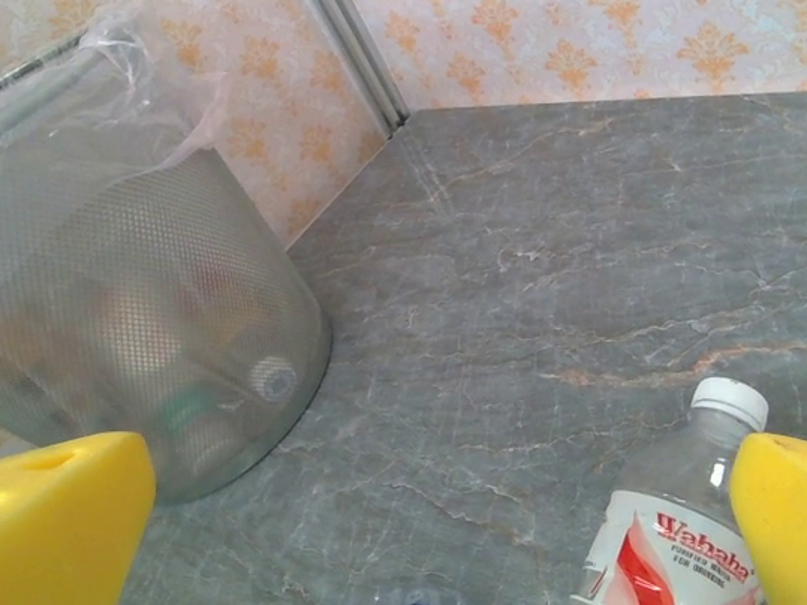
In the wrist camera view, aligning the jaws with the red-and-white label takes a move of 3.2 inches to the right and 5.0 inches down.
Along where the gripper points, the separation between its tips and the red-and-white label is 3.0 inches.
